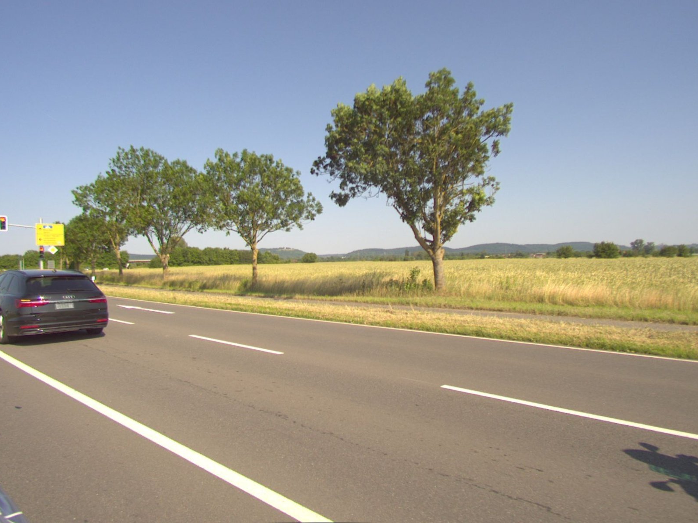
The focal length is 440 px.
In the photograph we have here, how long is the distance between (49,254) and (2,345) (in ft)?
128

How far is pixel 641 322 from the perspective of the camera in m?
12.8

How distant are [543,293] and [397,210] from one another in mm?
7778

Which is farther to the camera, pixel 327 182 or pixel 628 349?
pixel 327 182

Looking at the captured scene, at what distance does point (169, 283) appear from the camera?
3773 centimetres

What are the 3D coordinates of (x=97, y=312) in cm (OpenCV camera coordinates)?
(-485, 96, 813)

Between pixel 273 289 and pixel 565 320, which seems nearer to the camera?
pixel 565 320

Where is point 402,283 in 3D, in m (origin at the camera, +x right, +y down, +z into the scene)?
(2.77, 1.12, 23.22)

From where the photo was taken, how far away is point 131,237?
172ft

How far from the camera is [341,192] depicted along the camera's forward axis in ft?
65.6

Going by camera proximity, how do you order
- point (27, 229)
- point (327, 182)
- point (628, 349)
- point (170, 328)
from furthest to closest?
1. point (27, 229)
2. point (327, 182)
3. point (170, 328)
4. point (628, 349)

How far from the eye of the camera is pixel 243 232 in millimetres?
29211

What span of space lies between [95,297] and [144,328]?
2356mm

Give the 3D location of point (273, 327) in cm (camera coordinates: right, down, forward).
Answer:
(-191, 160, 1086)

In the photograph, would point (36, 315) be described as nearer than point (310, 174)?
Yes

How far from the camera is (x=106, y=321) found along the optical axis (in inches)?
326

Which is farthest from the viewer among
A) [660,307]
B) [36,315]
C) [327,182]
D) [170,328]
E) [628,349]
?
[327,182]

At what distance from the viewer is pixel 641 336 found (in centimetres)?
923

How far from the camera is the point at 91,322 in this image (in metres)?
8.05

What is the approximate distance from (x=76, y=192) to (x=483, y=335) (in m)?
53.2

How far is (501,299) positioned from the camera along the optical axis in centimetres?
1824

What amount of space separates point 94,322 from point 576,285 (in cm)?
1723

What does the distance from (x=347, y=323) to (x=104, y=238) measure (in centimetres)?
5860
